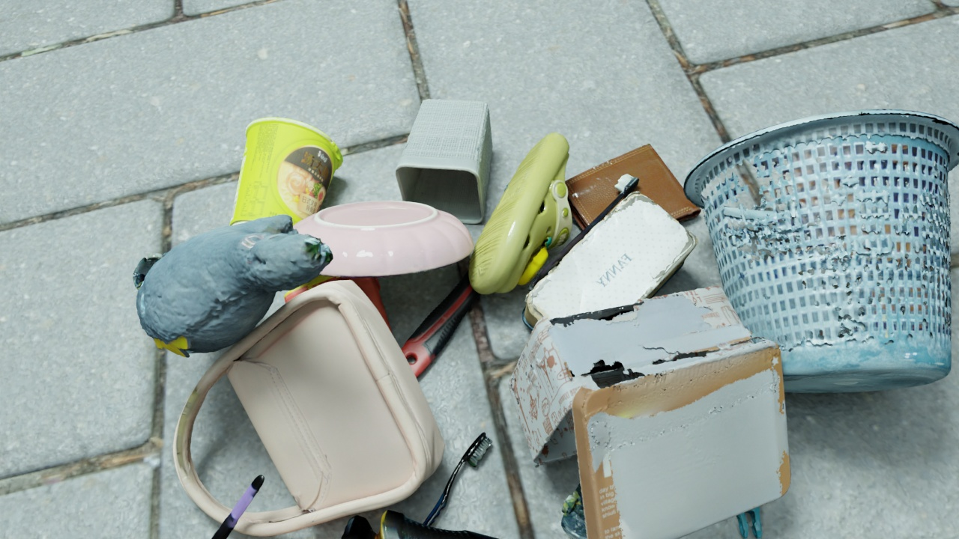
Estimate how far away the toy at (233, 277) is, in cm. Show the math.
Edges: (141, 327), (328, 246)
True size ≈ 17.3 cm
Apparent size = sqrt((328 - 141)^2 + (327 - 246)^2) = 204 px
Focal length ≈ 690 px
Distance = focal length * true size / apparent size = 690 * 17.3 / 204 = 58.5 cm
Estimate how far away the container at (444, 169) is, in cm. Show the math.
Edges: (465, 100), (465, 223)
True size ≈ 13.8 cm
Apparent size = 223 - 100 = 123 px
Distance = focal length * true size / apparent size = 690 * 13.8 / 123 = 77.4 cm
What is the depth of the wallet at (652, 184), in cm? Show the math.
Edges: (570, 207), (699, 208)
True size ≈ 14.1 cm
Apparent size = sqrt((699 - 570)^2 + (208 - 207)^2) = 129 px
Distance = focal length * true size / apparent size = 690 * 14.1 / 129 = 75.4 cm
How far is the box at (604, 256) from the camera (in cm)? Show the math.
Edges: (655, 202), (532, 326)
True size ≈ 17.0 cm
Apparent size = sqrt((655 - 532)^2 + (326 - 202)^2) = 175 px
Distance = focal length * true size / apparent size = 690 * 17.0 / 175 = 67.0 cm
